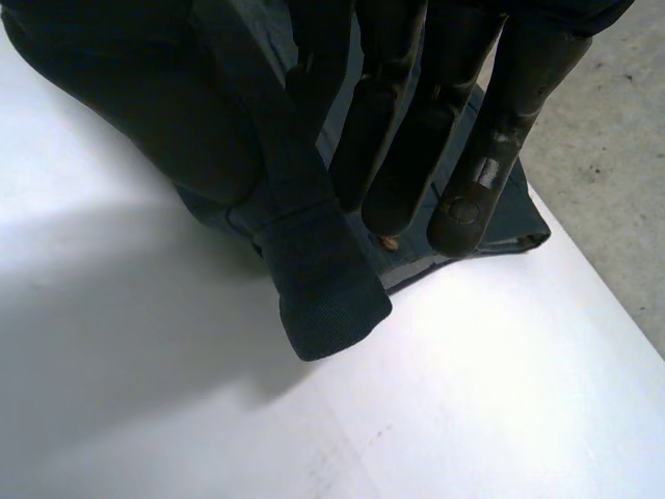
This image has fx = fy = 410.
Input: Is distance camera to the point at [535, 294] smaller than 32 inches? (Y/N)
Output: Y
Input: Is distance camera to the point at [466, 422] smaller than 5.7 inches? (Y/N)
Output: N
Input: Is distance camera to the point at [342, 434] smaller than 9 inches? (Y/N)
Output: Y
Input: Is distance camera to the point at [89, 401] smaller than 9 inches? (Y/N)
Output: Y
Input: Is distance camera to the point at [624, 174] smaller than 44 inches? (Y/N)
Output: Y
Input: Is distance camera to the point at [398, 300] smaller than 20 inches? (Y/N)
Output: Y
